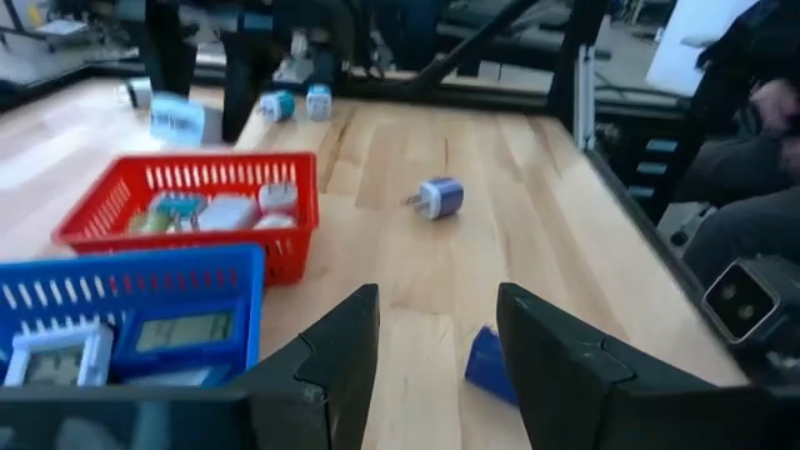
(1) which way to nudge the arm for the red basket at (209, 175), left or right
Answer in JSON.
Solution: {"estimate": "left"}
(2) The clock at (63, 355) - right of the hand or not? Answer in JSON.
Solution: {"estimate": false}
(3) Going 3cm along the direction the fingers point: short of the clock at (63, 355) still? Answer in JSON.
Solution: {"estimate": true}
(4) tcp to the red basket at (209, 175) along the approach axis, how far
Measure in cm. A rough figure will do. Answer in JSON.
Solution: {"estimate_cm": 23}
